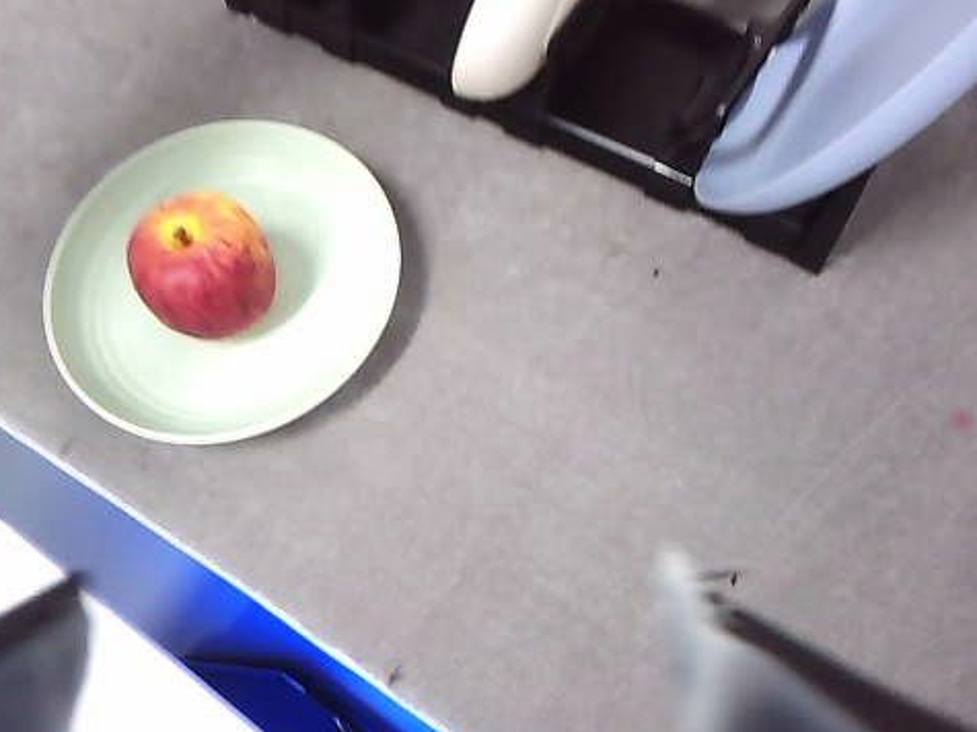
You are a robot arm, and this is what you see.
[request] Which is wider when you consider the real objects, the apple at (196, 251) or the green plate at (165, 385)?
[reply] green plate
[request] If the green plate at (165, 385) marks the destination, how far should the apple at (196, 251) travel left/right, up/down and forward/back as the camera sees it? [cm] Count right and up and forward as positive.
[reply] -3, -6, +5
